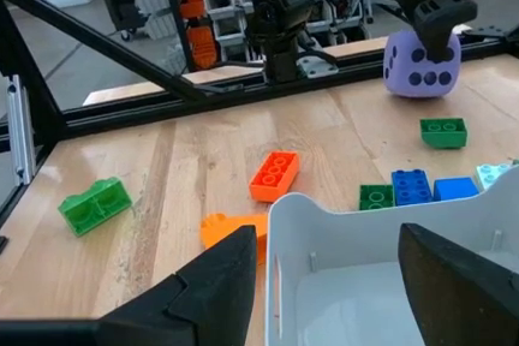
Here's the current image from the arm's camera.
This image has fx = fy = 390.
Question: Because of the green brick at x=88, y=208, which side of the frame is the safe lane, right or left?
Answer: right

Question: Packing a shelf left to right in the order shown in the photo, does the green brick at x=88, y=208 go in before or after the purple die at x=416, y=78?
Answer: before

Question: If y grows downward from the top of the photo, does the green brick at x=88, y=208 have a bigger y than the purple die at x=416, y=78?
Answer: yes

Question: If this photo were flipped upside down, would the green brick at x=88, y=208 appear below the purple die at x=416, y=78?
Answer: no

